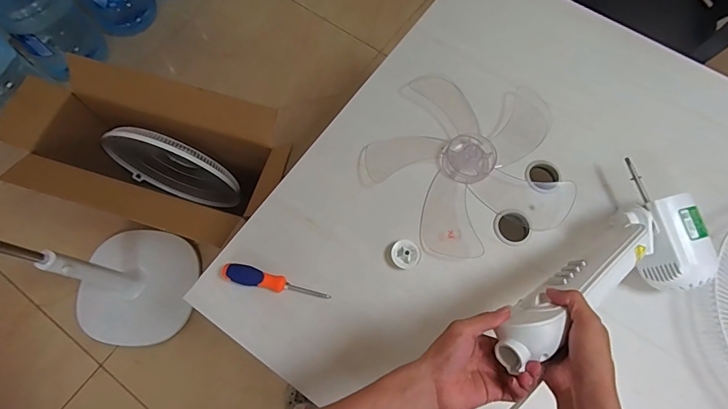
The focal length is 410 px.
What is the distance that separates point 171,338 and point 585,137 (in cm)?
131.8

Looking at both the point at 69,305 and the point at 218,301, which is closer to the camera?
the point at 218,301

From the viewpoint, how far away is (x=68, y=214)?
1589 millimetres

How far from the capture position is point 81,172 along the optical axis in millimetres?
1256

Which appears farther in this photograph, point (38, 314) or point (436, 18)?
point (38, 314)

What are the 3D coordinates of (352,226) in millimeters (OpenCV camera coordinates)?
(-21, 40, 732)

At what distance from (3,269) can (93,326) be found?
358mm

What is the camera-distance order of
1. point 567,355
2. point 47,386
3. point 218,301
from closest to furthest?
1. point 567,355
2. point 218,301
3. point 47,386

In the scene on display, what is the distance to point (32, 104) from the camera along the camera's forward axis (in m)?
1.065

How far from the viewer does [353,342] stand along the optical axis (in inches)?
26.57

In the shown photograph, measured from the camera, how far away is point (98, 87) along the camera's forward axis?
113.3 cm

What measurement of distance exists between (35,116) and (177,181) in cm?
49.6

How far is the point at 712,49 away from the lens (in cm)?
100.2

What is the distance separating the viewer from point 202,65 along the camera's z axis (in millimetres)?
1848

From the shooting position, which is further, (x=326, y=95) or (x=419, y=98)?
(x=326, y=95)

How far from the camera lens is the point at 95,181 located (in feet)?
4.326

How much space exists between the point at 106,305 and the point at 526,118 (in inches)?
53.96

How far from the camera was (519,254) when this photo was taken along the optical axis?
723mm

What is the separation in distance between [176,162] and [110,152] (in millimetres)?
199

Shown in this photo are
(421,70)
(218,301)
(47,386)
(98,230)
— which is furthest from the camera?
(98,230)

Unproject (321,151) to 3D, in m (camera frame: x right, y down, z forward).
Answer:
(-0.080, -0.100, 0.768)

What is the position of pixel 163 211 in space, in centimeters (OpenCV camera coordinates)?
(-78.9, 2.8, 159.8)

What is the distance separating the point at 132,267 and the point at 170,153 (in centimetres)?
39.9
